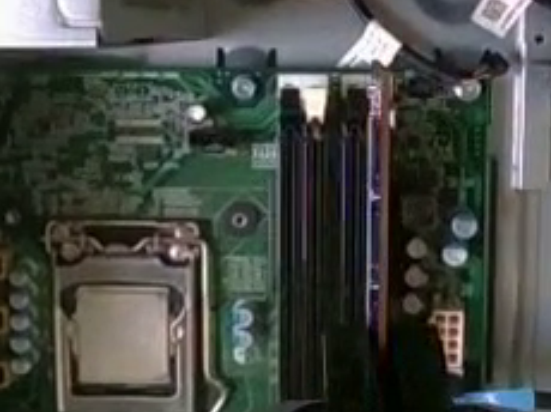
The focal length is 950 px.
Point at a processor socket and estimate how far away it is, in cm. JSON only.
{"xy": [128, 279], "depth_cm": 31.1}
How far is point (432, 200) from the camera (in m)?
0.304
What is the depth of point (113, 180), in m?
0.312
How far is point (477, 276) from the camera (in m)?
0.314
